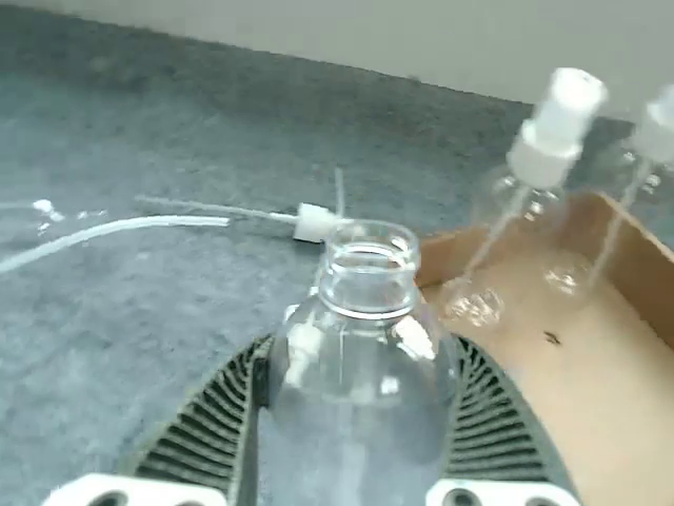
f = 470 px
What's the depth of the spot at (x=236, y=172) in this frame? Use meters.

0.335

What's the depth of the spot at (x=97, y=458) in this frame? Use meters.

0.209

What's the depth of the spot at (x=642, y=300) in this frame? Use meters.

0.284

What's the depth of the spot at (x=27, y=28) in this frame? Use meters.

0.432

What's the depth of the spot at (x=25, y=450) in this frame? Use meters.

0.207

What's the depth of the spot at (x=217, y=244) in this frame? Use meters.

0.292

